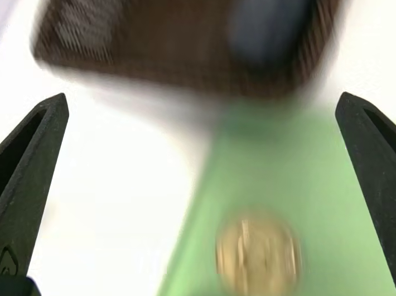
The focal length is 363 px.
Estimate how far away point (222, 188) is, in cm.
33.7
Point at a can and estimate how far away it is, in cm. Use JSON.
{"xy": [258, 257], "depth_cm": 27.2}
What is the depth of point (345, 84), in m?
0.32
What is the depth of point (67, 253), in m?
0.40
